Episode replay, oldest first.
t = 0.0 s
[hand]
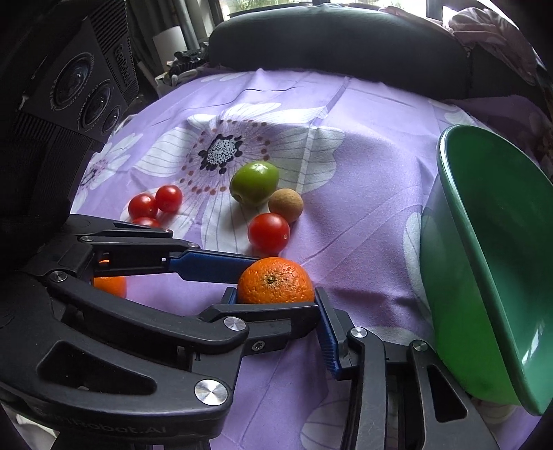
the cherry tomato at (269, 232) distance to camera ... 133 mm
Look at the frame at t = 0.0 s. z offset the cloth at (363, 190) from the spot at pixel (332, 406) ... 67 mm
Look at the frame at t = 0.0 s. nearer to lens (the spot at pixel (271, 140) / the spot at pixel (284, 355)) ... The spot at pixel (284, 355)
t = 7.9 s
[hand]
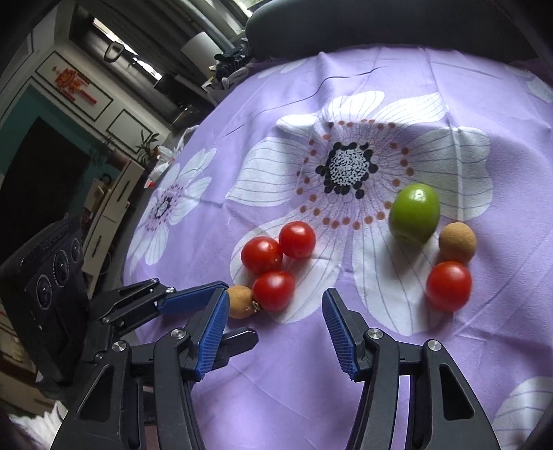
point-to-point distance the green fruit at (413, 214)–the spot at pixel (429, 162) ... 53 mm
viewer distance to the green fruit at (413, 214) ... 101 mm
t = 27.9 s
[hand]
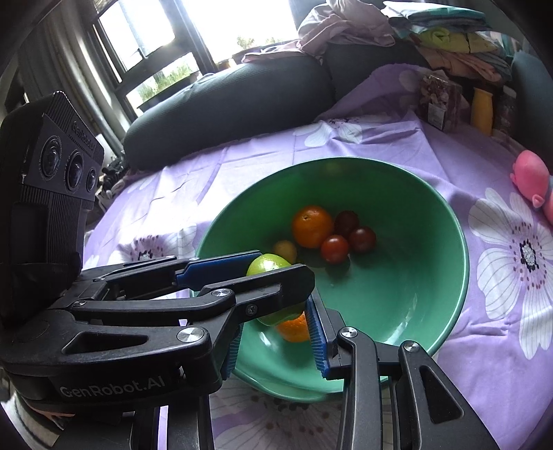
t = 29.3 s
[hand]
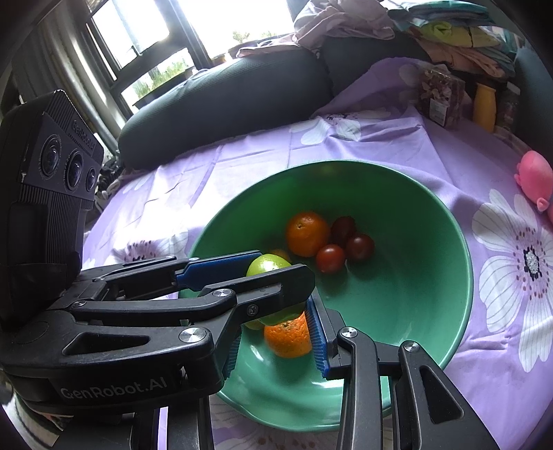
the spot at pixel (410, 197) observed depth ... 140 mm
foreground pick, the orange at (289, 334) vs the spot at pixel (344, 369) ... The spot at pixel (344, 369)
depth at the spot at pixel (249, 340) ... 175 mm
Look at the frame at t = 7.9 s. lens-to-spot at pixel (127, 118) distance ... 1537 mm
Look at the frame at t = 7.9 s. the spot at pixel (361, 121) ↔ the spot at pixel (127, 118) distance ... 2392 mm
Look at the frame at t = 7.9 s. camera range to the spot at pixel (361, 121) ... 148 mm
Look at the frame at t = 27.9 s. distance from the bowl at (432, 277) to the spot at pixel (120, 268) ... 223 mm
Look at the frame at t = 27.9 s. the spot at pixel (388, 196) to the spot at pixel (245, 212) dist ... 138 mm
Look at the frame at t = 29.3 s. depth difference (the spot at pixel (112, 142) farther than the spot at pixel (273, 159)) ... 571 mm
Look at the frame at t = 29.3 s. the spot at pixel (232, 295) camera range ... 69 mm
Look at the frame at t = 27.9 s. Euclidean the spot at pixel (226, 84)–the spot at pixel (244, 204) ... 460 mm
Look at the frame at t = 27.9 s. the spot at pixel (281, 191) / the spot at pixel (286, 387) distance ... 176 mm
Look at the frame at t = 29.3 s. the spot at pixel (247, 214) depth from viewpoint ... 199 mm
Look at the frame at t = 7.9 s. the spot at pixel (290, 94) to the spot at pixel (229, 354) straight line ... 349 mm
